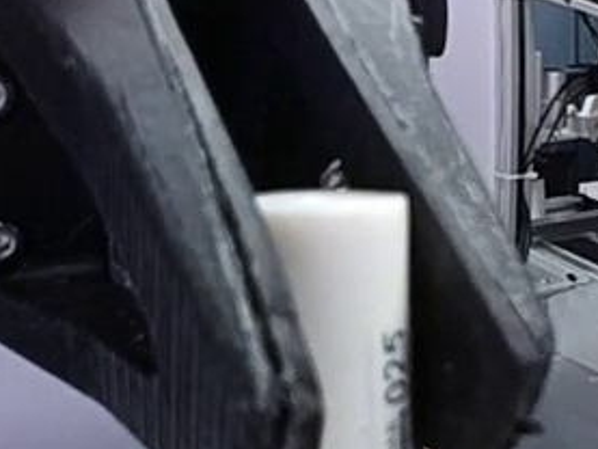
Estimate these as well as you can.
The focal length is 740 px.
Prompt: Would you say pixel (596, 447) or pixel (352, 422) is farther from the camera?
Response: pixel (596, 447)

Prompt: Would you say pixel (68, 441) or pixel (376, 134) is farther from the camera?
Response: pixel (68, 441)

Prompt: Would you say pixel (9, 411) or pixel (342, 132) is farther from the camera?
Response: pixel (9, 411)

Prompt: depth from camera for pixel (409, 447)
Response: 6.4 cm

Prompt: I'm wondering how far pixel (9, 411) is from pixel (596, 447).
Response: 53.7 cm

